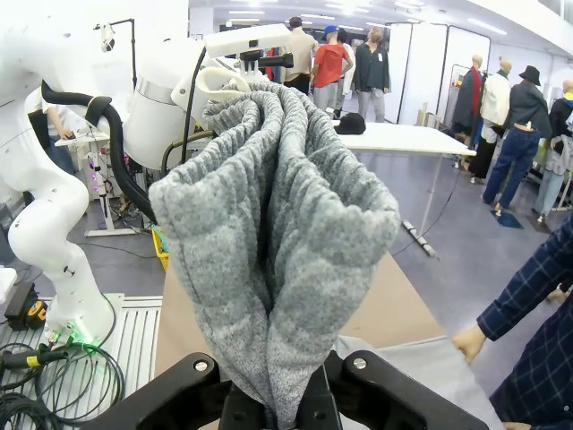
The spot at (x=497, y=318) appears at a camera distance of 0.54 meters.
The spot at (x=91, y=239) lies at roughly 2.26 meters from the camera.
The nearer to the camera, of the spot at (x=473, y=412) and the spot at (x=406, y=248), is the spot at (x=473, y=412).
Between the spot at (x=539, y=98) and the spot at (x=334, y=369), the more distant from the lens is the spot at (x=539, y=98).
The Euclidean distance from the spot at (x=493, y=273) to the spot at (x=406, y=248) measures 0.75 meters.
